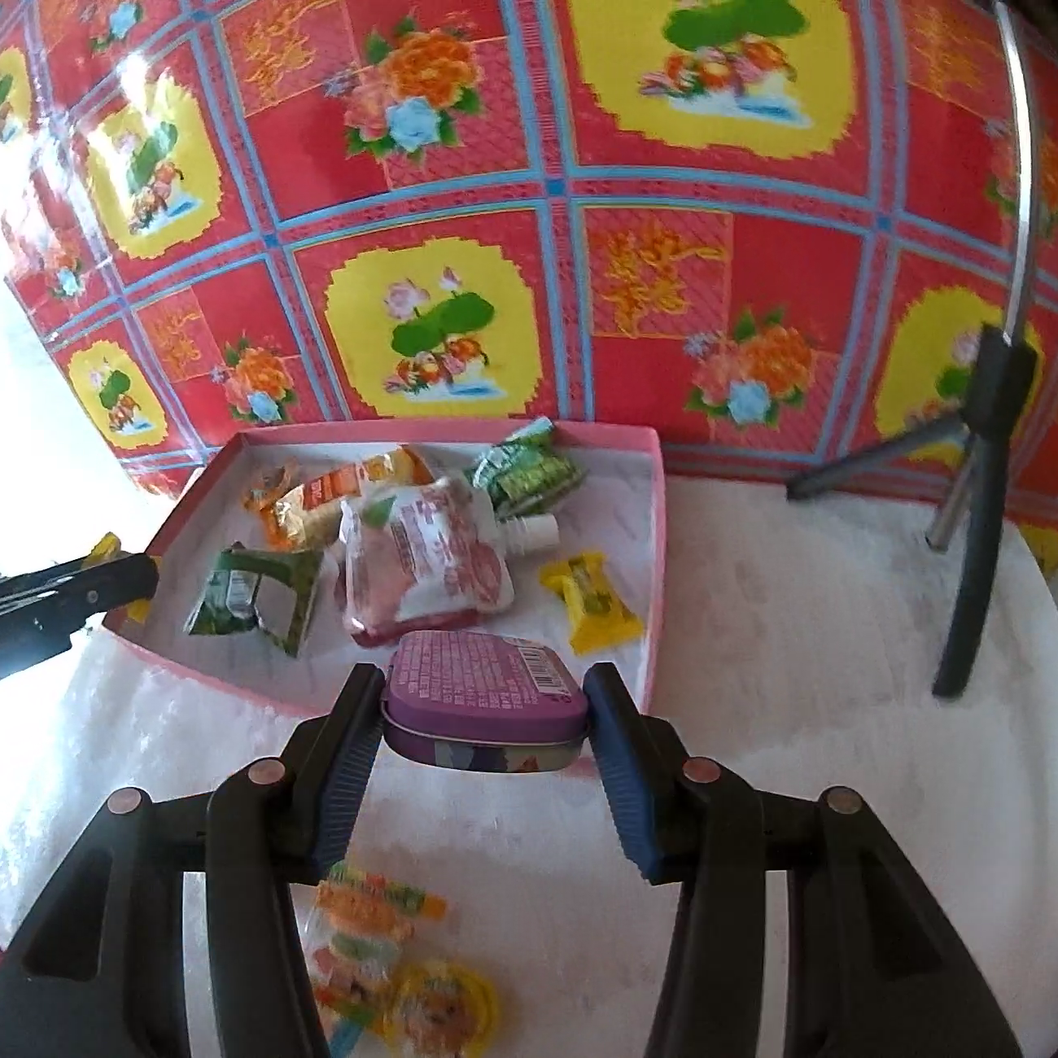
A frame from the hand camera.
Tell me the width of the purple tin @ (478, 679) in the real world. Roughly is fine. Reply in plain English.
Best guess: 4 cm.

What's the depth to the purple tin @ (478, 679)? Roughly is fine. Reply in plain English.
It's roughly 11 cm from the lens.

How far from the camera would you say the table @ (812, 651) is? Roughly is fine. Reply in plain English.
Roughly 18 cm from the viewpoint.

